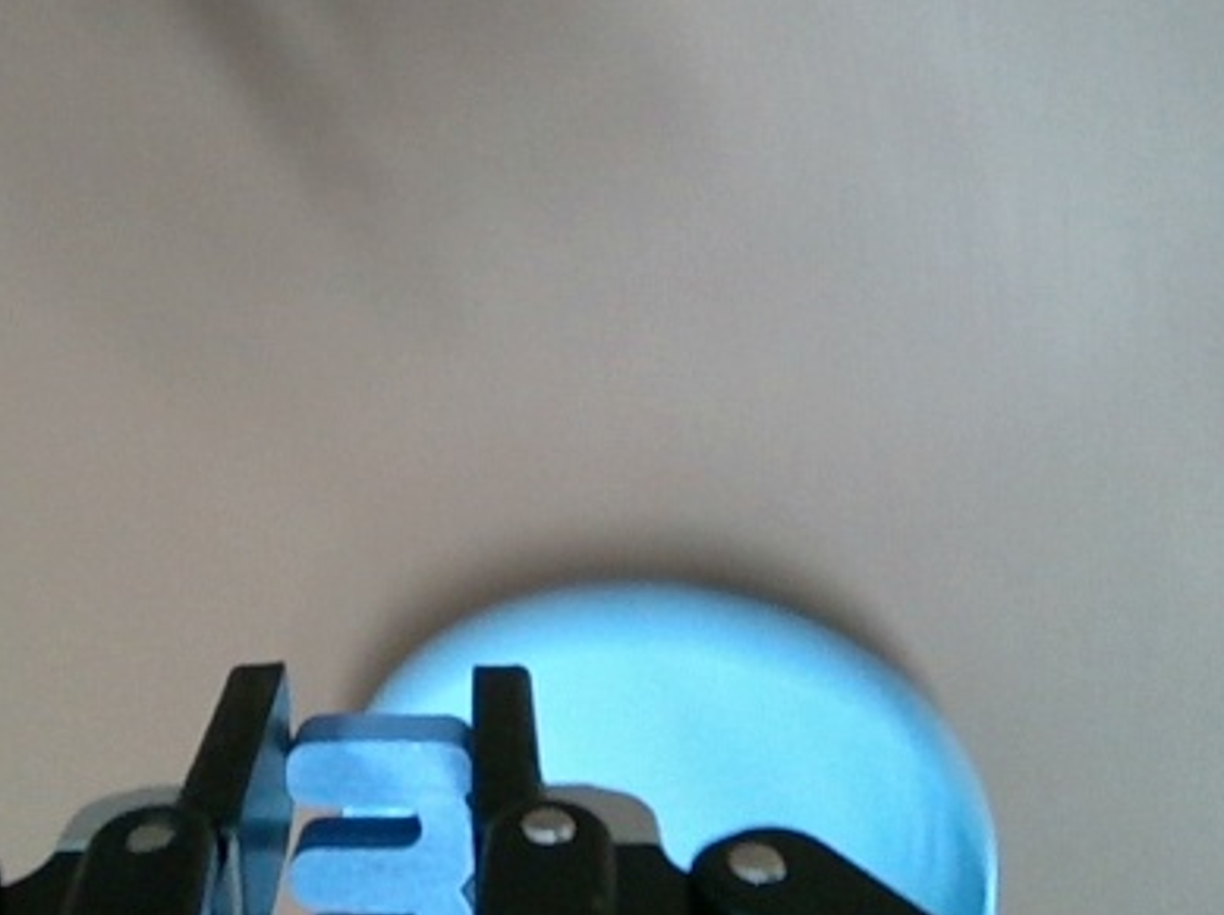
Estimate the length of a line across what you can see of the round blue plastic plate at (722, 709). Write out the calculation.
Real size: about 16.6 cm
Edge pixels: (421, 651), (986, 805)
Apparent size = sqrt((986 - 421)^2 + (805 - 651)^2) = 586 px
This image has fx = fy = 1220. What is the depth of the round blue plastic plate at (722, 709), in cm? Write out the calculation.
Distance = focal length * real size / apparent size = 1220 * 16.6 / 586 = 34.6 cm
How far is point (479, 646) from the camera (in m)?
0.353
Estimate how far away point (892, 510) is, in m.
0.336
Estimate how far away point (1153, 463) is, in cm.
31.8
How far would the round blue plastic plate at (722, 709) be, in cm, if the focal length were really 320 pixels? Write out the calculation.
Distance = focal length * real size / apparent size = 320 * 16.6 / 586 = 9.1 cm
